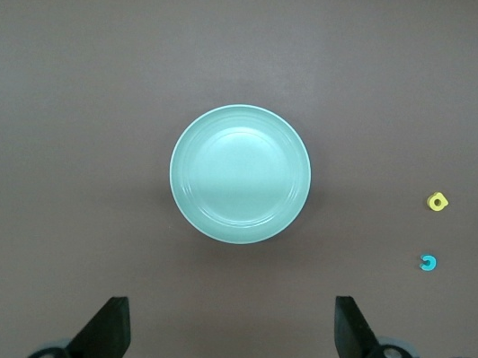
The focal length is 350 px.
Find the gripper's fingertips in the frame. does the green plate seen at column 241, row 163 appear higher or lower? The green plate seen at column 241, row 163 is higher in the frame.
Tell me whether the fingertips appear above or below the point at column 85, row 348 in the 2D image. In the 2D image, the fingertips are above the point at column 85, row 348.
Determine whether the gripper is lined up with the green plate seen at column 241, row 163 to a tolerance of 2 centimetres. No
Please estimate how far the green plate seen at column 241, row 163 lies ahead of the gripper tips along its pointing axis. Estimated 34.7 centimetres.
